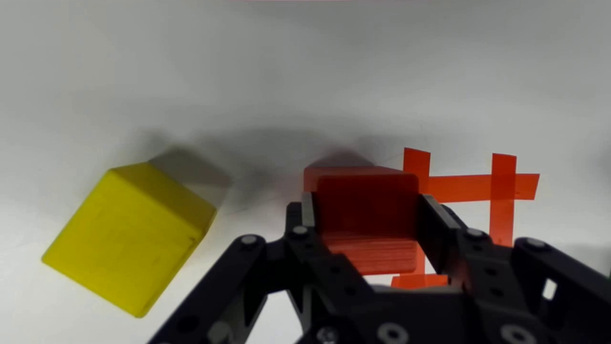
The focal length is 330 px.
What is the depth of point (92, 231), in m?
0.14
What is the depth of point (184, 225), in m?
0.14
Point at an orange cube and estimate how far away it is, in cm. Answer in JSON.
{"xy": [377, 258], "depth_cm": 15.9}
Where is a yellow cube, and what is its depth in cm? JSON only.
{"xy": [129, 238], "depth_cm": 14.0}
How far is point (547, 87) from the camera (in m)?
0.22
